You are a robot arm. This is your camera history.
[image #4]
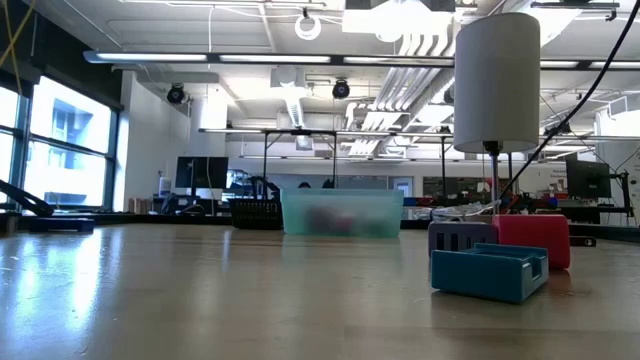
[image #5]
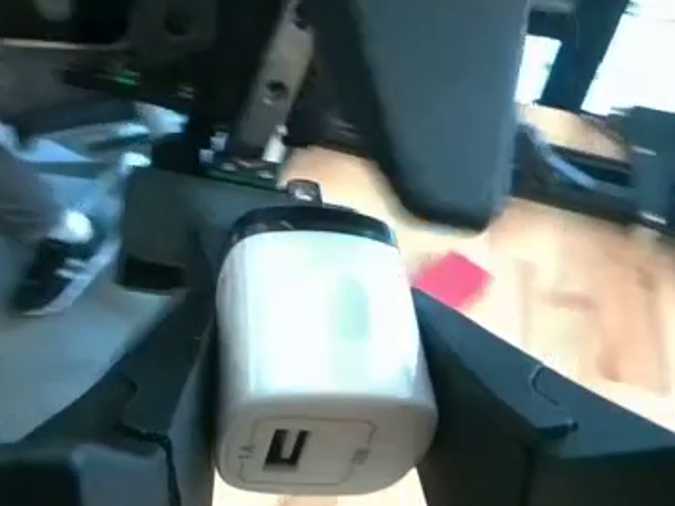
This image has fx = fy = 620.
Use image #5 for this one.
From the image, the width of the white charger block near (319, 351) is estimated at 28 mm.
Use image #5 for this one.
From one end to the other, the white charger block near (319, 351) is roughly 43 mm.
